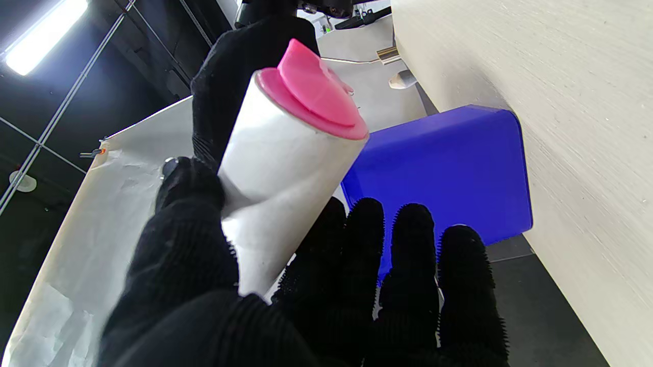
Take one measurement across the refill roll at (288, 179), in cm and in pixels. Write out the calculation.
True size ≈ 3.9 cm
Opposite edges: (229, 141), (325, 203)
Size in the image = sqrt((325 - 229)^2 + (203 - 141)^2) = 114 px
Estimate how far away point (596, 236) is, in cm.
28.9
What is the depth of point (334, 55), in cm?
90.5
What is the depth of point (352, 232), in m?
0.127
